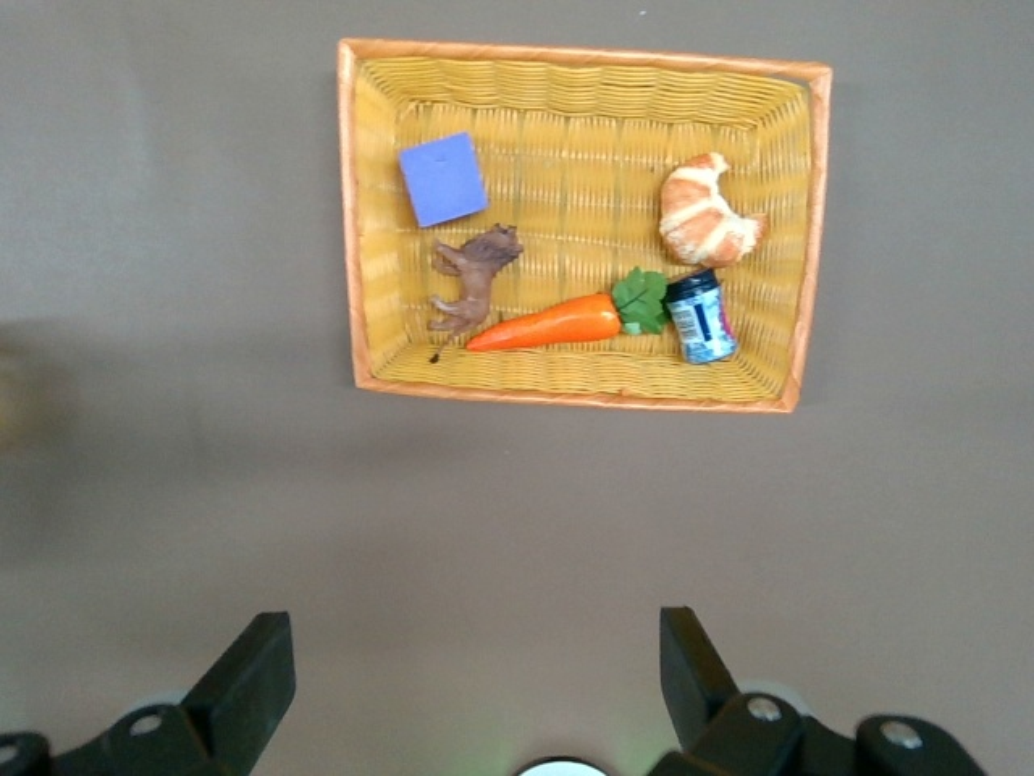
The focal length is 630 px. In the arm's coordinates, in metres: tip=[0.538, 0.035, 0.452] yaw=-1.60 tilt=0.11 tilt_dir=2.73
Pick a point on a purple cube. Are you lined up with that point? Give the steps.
Purple cube: pixel (440, 168)
Going straight down, the gripper lands at: (523, 354)
Error right in the image: about -0.065 m
Error up in the image: about 0.162 m
Image right, in the arm's axes = (cos(yaw), sin(yaw)) = (cos(-1.60), sin(-1.60)) = (-0.029, -1.000)
Image up, in the arm's axes = (-sin(yaw), cos(yaw)) = (1.000, -0.029)
Move = error right * image right + error up * image up = -0.065 * (-0.029, -1.000) + 0.162 * (1.000, -0.029) = (0.164, 0.060) m
Target = tip + move = (0.538, 0.035) + (0.164, 0.060) = (0.702, 0.095) m
Length of the move = sqrt(0.164^2 + 0.060^2) = 0.175 m
Lined up (within 0.02 m)? 0.175 >= 0.02, so no
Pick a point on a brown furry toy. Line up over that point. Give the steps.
Brown furry toy: pixel (472, 262)
Going straight down, the gripper lands at: (523, 354)
Error right in the image: about -0.045 m
Error up in the image: about 0.086 m
Image right, in the arm's axes = (cos(yaw), sin(yaw)) = (cos(-1.60), sin(-1.60)) = (-0.029, -1.000)
Image up, in the arm's axes = (-sin(yaw), cos(yaw)) = (1.000, -0.029)
Move = error right * image right + error up * image up = -0.045 * (-0.029, -1.000) + 0.086 * (1.000, -0.029) = (0.087, 0.043) m
Target = tip + move = (0.538, 0.035) + (0.087, 0.043) = (0.625, 0.078) m
Length of the move = sqrt(0.087^2 + 0.043^2) = 0.097 m
Lined up already (within 0.02 m)? 0.097 >= 0.02, so no
